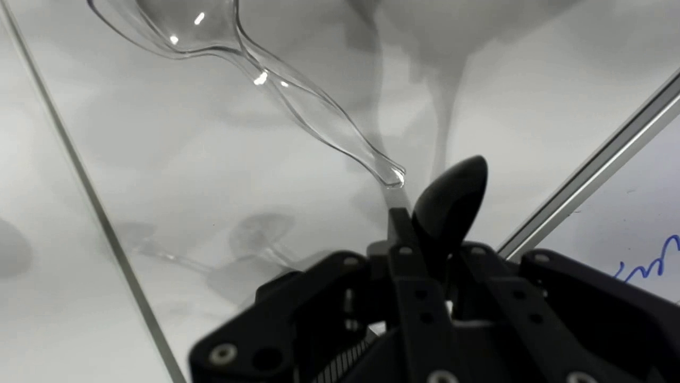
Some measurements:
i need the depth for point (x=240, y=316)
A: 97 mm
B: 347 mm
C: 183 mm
A
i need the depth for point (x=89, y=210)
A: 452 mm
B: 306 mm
B
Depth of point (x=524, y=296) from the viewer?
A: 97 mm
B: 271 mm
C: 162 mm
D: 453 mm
A
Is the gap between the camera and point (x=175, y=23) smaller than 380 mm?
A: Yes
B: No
A
